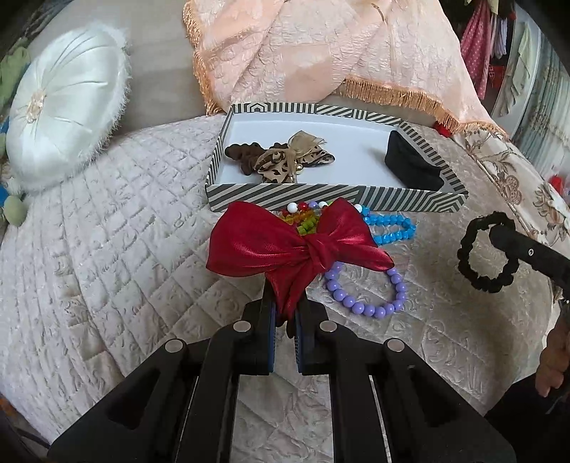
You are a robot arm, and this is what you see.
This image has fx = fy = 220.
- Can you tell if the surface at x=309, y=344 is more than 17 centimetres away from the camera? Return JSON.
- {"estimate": false}
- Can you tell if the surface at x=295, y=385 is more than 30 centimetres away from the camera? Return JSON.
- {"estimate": false}
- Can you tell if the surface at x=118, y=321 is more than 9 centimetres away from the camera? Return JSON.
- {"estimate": true}
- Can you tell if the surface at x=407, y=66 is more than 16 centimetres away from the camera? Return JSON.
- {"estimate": true}
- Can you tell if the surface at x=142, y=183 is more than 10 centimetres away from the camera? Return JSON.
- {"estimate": true}
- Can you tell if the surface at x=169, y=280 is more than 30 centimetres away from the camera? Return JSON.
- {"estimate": false}
